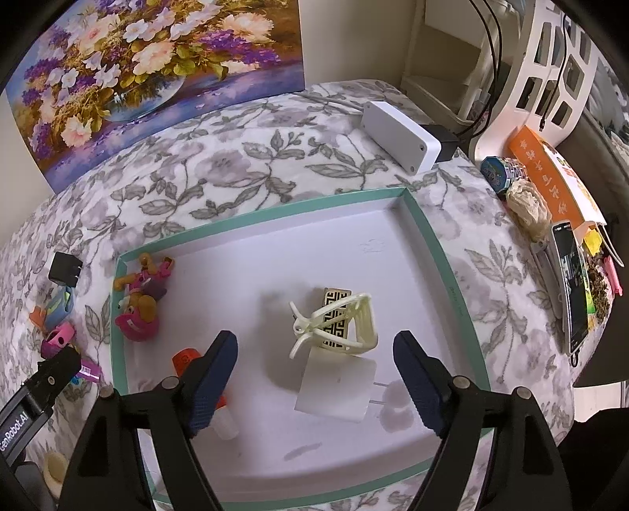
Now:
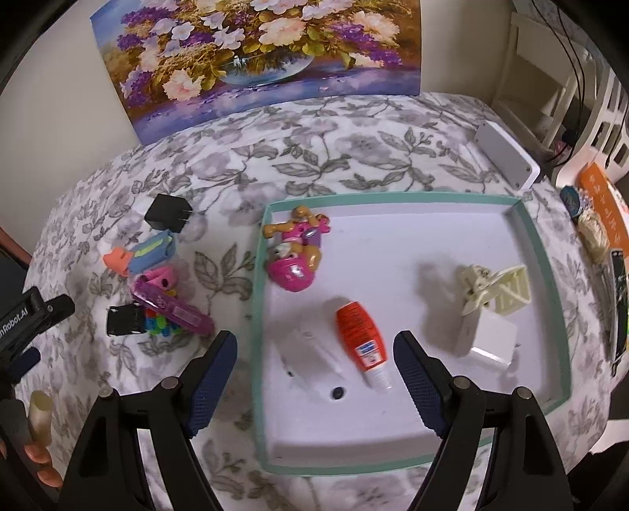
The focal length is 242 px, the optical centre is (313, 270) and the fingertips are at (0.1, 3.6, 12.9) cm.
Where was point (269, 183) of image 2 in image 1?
[131, 229]
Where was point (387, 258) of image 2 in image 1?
[227, 293]
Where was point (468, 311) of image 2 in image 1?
[293, 354]
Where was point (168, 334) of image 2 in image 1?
[77, 382]
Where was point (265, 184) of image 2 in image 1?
[129, 230]
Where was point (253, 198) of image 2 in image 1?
[121, 246]
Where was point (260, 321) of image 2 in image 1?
[121, 373]
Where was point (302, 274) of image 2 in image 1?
[137, 328]
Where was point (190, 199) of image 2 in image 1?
[80, 253]
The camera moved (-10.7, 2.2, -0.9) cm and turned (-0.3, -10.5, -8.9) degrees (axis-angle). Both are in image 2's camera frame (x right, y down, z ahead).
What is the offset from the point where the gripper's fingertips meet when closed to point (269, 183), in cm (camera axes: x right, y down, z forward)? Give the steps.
Same point in image 1: (131, 229)
Lens distortion: too large to triangulate
Depth: about 26.5 cm
Right of the camera: about -5.1 cm
Down from the camera: about -10.1 cm
Offset = (right, down, depth) - fingertips = (-5.1, -10.1, 26.5) - (0.1, 3.6, 12.9) = (-5.2, -13.7, 13.6) cm
Would closing now pinch that exact spot? no
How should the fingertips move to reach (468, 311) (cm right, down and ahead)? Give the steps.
Same point in image 1: (293, 354)
Lens distortion: too large to triangulate
Depth: about 15.0 cm
Right of the camera: about 11.4 cm
Down from the camera: about 3.0 cm
Offset = (right, down, depth) - fingertips = (11.4, 3.0, 15.0) - (0.1, 3.6, 12.9) = (11.3, -0.6, 2.1) cm
Would closing now pinch that exact spot? no
